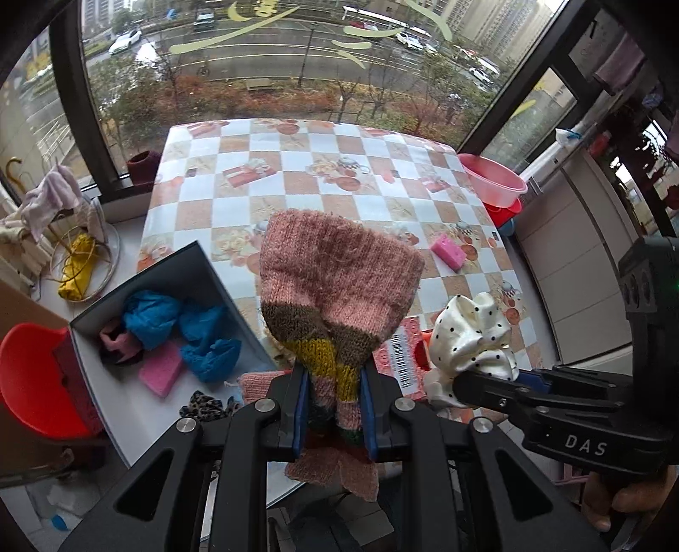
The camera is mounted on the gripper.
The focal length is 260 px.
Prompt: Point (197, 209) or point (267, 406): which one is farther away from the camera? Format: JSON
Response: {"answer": "point (197, 209)"}

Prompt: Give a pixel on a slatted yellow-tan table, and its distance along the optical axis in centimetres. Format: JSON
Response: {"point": null, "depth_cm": null}

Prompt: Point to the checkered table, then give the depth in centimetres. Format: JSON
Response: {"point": [323, 187], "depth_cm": 47.5}

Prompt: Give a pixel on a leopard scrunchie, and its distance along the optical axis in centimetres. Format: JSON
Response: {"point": [204, 404], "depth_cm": 26.7}

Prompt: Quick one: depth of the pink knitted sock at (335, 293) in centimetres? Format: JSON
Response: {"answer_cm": 11.5}

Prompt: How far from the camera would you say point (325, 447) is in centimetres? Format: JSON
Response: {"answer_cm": 10.8}

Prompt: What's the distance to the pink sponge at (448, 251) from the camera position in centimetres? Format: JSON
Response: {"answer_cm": 46.5}

